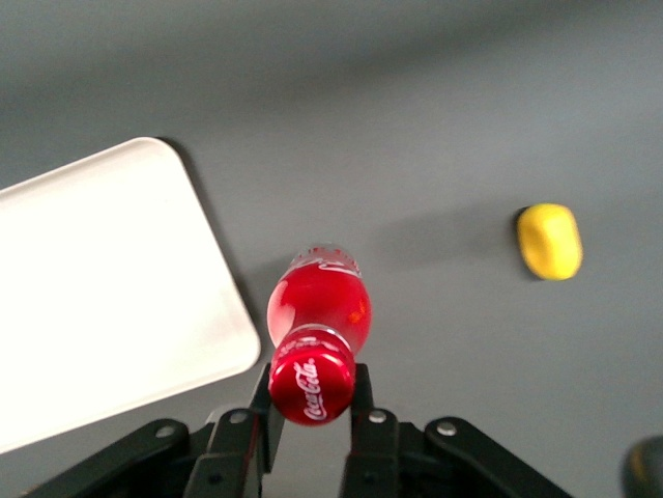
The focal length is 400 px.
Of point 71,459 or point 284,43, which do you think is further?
point 71,459

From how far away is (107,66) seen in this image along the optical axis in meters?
0.373

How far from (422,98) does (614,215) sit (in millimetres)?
241

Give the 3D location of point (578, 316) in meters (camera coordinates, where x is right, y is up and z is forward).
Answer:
(0.272, -0.076, 0.444)

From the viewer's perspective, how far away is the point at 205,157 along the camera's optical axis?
39.5 cm

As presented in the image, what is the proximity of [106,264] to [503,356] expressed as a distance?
44.6 centimetres

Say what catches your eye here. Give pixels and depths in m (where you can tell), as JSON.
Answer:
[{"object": "coke bottle", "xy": [316, 320]}, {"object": "tray", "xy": [94, 280], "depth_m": 0.418}]

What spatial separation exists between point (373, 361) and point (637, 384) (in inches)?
12.40

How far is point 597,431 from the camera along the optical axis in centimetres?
47.9

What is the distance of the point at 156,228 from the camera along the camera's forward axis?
408mm

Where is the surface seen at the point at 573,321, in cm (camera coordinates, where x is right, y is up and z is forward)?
(26.6, -8.1, 44.5)

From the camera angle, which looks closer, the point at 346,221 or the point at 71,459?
the point at 346,221

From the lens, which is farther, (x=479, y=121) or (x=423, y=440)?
(x=479, y=121)

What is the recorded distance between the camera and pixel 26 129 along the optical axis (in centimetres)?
38.4

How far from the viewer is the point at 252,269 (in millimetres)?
422

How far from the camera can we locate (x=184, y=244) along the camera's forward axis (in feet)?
1.351

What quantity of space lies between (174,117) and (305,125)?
0.416 feet

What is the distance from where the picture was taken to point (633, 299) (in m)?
0.441
